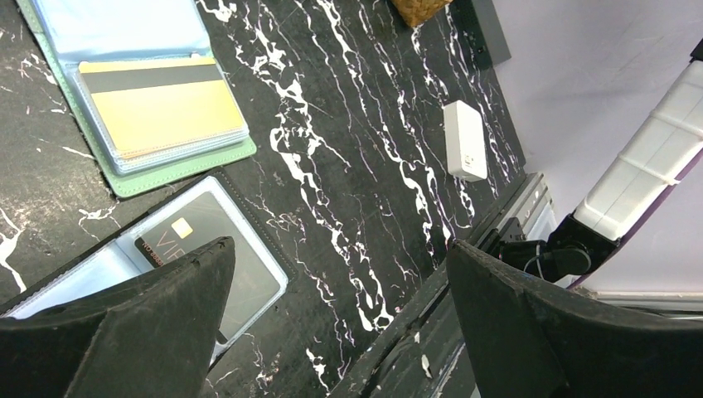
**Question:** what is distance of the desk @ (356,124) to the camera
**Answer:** 37.3 centimeters.

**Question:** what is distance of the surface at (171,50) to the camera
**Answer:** 24.2 centimeters.

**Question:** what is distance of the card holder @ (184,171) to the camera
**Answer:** 23.5 centimeters.

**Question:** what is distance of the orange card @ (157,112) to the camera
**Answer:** 22.1 centimeters.

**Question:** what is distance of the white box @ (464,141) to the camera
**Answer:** 48.6 centimeters.

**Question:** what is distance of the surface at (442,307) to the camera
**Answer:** 42.8 centimeters.

